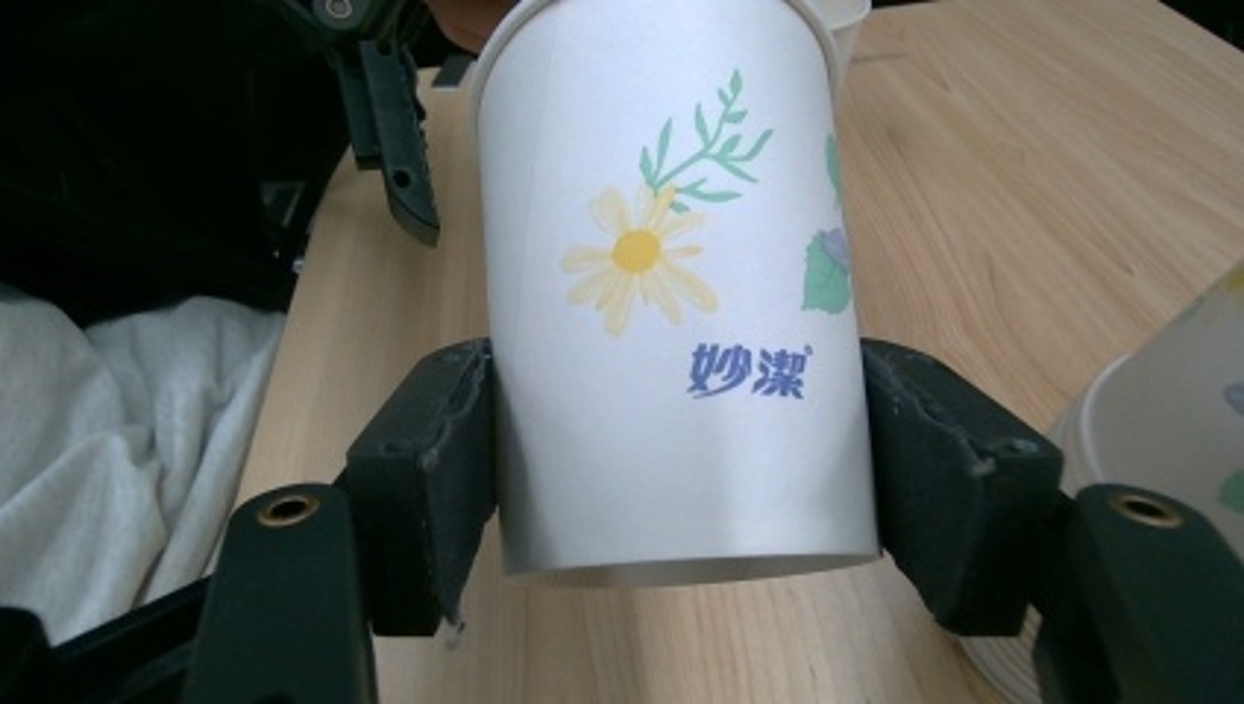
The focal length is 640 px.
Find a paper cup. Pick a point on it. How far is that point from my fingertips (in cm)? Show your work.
Where the fingertips would meet: at (671, 388), depth ~ 11.2 cm
Paper cup: at (688, 464), depth ~ 7.4 cm
Forward = object depth - fingertip depth = 7.4 - 11.2 = -3.8 cm
Right of the fingertips ~ -0.1 cm
Down from the fingertips ~ 0.7 cm
Straight-line distance = sqrt(forward**2 + right**2 + down**2) = sqrt((-3.8)**2 + (-0.1)**2 + 0.7**2) = 3.9 cm
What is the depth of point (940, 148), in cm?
37.3
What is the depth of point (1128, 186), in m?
0.339
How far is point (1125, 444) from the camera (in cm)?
13.1
